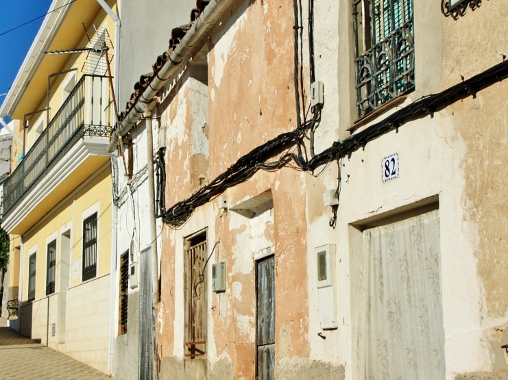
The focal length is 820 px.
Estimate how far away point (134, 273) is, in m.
12.508
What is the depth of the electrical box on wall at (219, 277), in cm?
901.6
